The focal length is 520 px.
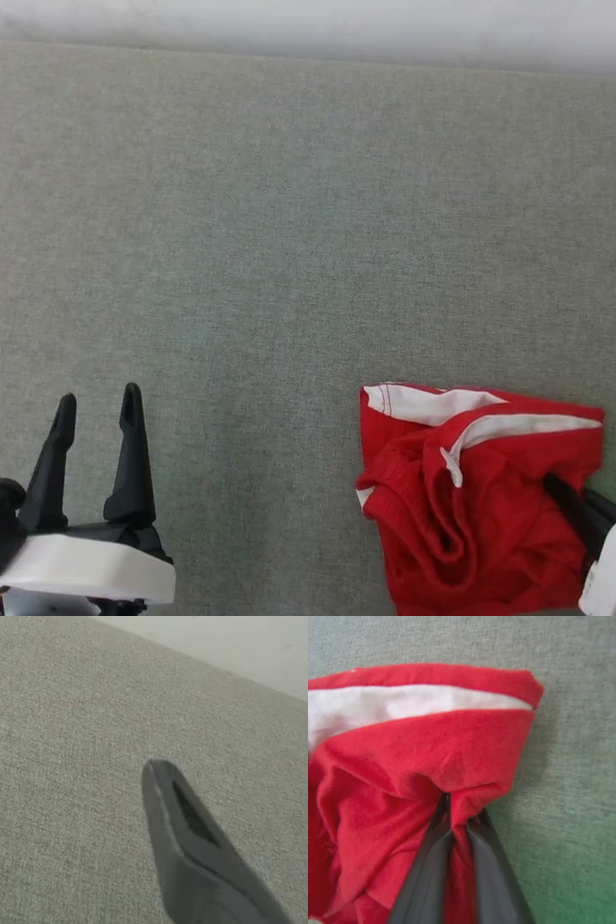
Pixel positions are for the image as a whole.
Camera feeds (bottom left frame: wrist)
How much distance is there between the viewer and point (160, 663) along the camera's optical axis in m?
0.38

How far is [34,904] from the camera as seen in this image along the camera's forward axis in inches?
7.55

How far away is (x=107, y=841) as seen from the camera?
0.23 metres

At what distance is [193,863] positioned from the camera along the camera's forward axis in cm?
8.4

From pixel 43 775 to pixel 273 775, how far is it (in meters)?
0.15

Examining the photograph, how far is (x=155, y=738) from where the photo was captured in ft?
0.97

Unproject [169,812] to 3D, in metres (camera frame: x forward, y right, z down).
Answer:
(0.093, 0.002, 0.007)

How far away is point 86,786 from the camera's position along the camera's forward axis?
0.24 m

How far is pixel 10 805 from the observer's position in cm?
21.5

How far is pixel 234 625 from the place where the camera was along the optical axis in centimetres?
57.1

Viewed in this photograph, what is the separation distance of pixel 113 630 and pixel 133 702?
4.22 inches

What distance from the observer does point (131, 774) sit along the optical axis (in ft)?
0.86

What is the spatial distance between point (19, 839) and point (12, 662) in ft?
0.42

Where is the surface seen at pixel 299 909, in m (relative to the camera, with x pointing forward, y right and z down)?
(0.252, 0.062, 0.060)

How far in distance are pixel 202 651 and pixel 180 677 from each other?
22.5cm

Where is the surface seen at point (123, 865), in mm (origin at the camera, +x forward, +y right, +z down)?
(221, -13, 39)

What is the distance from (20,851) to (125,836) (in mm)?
49
